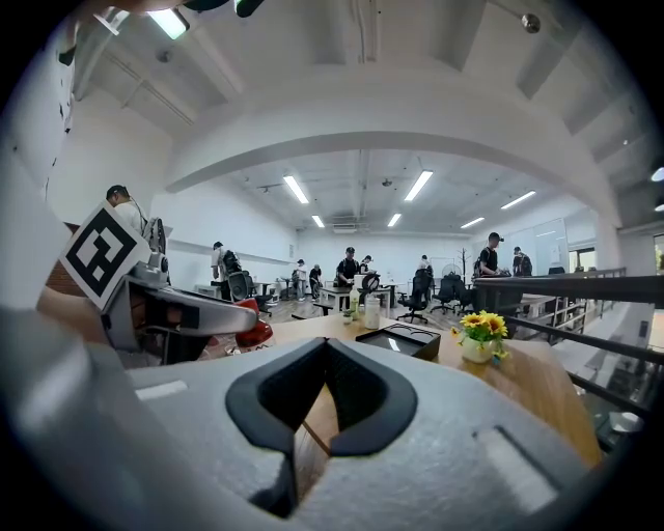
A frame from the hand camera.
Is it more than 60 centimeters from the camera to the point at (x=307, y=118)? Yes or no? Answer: yes
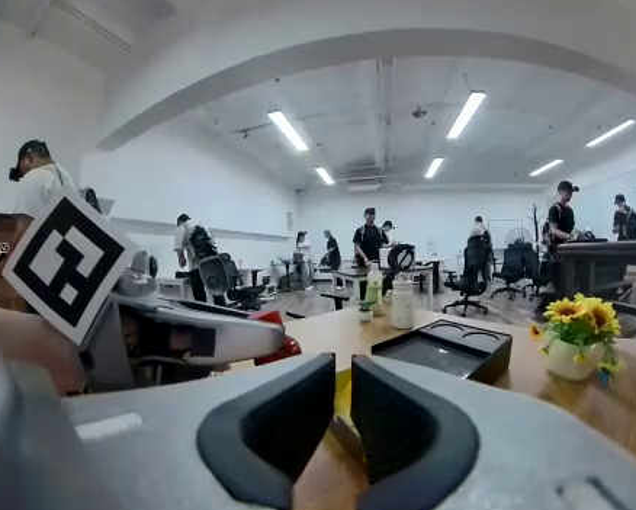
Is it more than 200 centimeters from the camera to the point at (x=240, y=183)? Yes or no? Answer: yes
